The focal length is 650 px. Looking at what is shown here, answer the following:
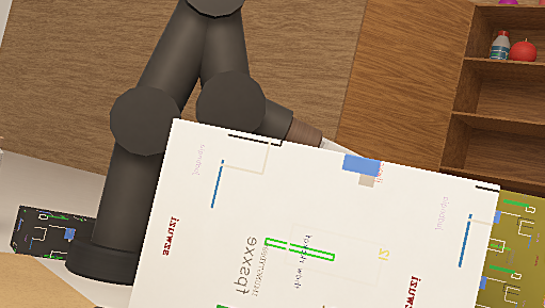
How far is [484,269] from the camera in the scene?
0.509m

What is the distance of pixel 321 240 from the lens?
16.14 inches

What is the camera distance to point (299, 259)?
41.3 centimetres

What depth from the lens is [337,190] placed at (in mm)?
411

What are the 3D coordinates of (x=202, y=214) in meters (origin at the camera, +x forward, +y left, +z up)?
(0.436, 0.047, -0.041)

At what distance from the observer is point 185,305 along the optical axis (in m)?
0.432

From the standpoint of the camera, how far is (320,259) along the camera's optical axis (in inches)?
16.09

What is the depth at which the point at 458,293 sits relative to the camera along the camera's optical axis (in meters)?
0.381

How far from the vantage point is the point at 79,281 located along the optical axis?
68.2cm

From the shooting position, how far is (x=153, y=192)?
74.8 centimetres

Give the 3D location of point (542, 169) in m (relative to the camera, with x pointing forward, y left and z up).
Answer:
(1.635, -0.702, -0.041)
